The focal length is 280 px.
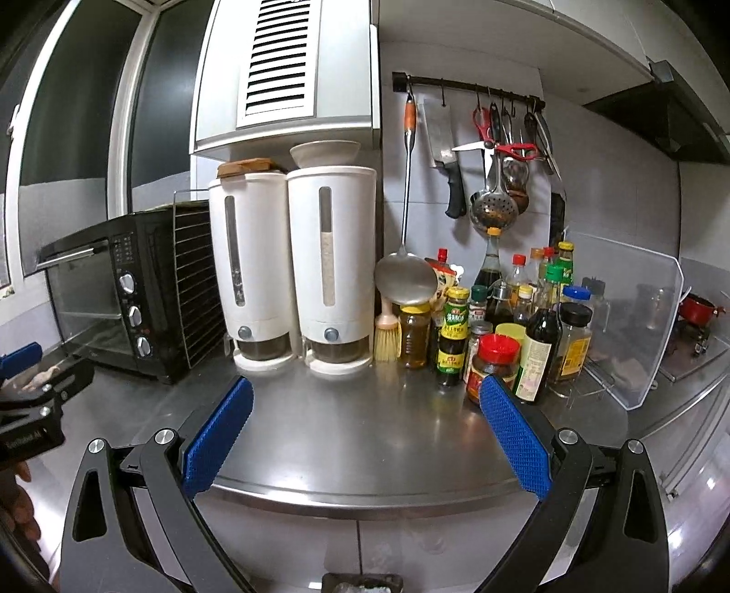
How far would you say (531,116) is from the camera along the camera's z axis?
501mm

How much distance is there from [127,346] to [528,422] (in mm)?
684

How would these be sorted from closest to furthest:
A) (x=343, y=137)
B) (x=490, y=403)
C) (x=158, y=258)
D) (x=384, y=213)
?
(x=490, y=403) < (x=158, y=258) < (x=343, y=137) < (x=384, y=213)

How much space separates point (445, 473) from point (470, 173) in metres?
0.601

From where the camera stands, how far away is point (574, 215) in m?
0.657

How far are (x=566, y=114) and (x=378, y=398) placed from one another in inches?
37.74

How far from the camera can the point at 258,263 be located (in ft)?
1.605

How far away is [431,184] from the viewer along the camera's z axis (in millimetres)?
600

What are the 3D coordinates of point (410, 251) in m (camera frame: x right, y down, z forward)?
(0.106, -0.106, 0.653)

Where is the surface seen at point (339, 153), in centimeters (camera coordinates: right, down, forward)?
(-4.5, -25.0, 44.7)

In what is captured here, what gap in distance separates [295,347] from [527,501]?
542mm

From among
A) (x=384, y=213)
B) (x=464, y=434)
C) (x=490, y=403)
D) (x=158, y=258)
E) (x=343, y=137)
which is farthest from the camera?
(x=384, y=213)

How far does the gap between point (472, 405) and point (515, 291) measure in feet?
0.854

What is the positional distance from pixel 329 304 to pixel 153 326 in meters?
0.351

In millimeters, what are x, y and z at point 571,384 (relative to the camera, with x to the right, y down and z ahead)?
(382, 160, 398)

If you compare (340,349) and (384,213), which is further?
(384,213)

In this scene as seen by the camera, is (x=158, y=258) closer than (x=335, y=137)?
Yes

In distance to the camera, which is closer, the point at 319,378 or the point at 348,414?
the point at 348,414

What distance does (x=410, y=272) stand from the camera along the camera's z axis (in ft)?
1.629

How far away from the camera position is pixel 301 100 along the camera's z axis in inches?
18.64

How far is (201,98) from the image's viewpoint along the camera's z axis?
18.32 inches

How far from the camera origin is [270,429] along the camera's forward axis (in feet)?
1.285

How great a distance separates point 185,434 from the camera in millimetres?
66
